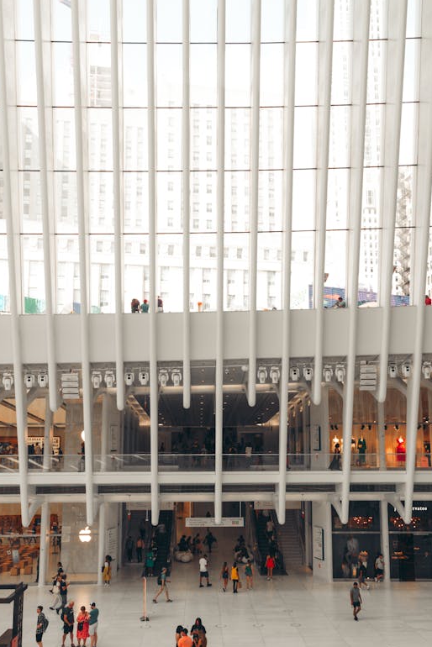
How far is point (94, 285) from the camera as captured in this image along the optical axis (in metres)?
22.9

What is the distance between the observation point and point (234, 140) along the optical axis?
78.3ft

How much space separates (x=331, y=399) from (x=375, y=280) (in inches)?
241

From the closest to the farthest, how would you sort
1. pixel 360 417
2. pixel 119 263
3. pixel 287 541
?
1. pixel 119 263
2. pixel 360 417
3. pixel 287 541

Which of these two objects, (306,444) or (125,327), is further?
(306,444)

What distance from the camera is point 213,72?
77.1 feet

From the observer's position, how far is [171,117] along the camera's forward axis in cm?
2346

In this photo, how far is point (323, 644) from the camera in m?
17.7

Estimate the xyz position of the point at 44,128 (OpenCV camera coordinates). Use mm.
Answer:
(-4638, -5267, 20227)

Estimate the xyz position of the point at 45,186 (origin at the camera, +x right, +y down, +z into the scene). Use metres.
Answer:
(-4.73, -3.81, 20.65)

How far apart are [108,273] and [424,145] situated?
10048 millimetres

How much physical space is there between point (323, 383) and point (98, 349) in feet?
23.6

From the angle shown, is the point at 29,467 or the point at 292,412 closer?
the point at 29,467

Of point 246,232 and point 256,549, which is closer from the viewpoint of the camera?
point 246,232

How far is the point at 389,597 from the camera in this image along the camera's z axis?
23.2 meters

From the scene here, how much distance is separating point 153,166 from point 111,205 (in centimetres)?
393

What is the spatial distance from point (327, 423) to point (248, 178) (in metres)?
9.30

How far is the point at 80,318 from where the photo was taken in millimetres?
21683

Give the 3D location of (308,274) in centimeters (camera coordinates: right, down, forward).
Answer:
(285, -151, 2276)

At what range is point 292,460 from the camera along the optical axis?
2299 centimetres

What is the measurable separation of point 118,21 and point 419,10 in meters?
9.27

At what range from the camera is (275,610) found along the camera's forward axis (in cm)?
2146

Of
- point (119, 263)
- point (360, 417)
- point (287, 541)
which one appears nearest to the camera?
point (119, 263)
